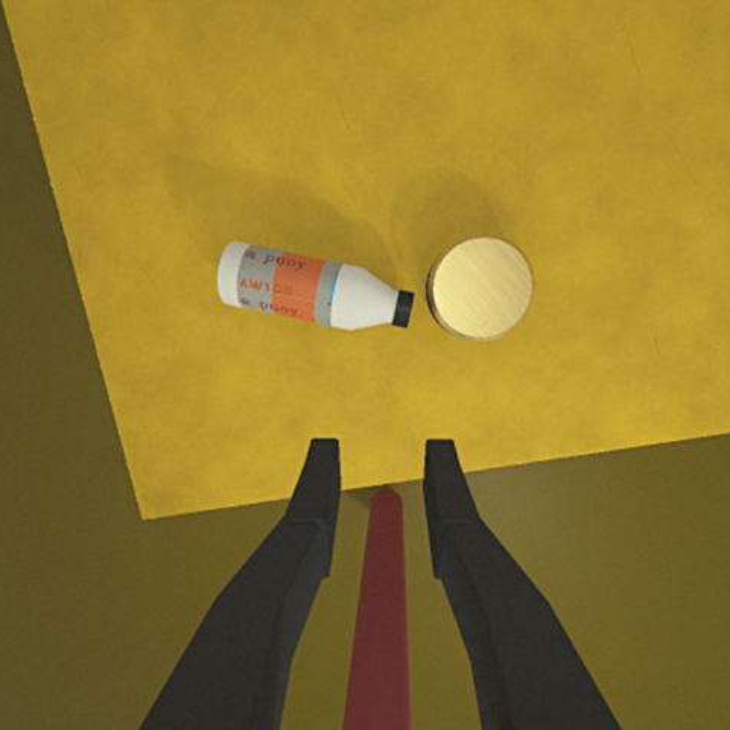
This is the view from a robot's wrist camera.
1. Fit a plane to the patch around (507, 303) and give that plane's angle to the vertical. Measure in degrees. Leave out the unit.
90
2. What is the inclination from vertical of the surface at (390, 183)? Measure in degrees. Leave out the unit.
90
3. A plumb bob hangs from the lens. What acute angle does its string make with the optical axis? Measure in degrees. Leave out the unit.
9
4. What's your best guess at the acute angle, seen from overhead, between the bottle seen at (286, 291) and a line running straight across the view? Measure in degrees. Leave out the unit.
11
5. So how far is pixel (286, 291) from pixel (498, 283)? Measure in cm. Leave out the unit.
16.5
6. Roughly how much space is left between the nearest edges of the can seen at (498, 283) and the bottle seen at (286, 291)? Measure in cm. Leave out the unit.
1.0
